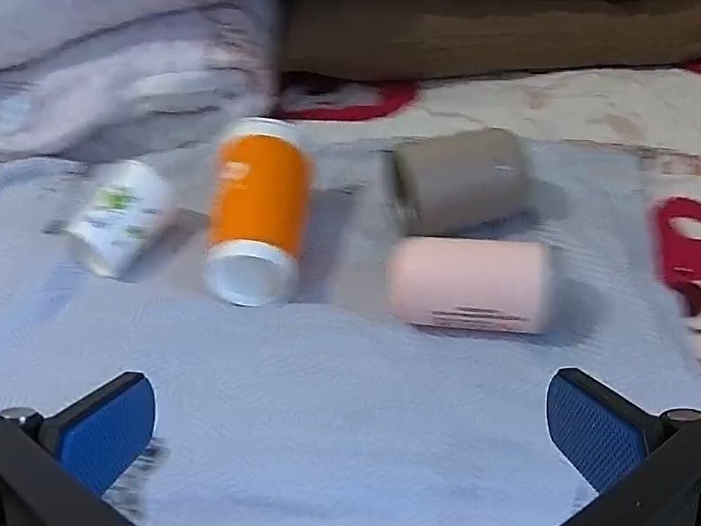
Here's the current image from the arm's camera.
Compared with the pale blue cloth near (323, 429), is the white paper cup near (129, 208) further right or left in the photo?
Left.

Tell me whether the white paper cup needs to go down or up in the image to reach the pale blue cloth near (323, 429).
Down.

